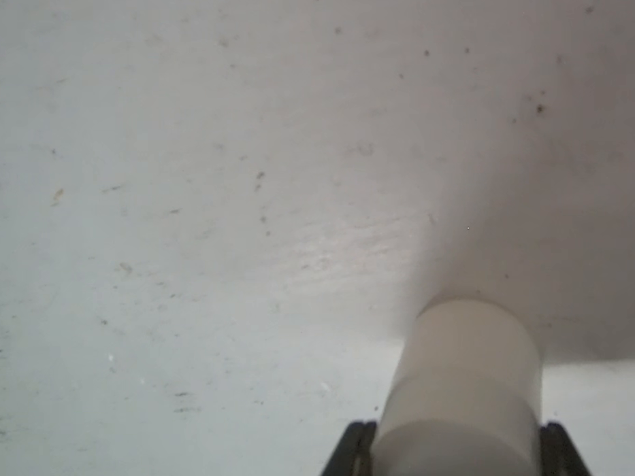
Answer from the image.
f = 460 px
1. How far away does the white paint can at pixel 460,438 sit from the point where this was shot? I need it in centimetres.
7.9
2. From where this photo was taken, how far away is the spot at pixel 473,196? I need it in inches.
3.6
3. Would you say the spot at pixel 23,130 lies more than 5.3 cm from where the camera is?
yep
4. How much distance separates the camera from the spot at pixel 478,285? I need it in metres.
0.100
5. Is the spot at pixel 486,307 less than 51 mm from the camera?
nope
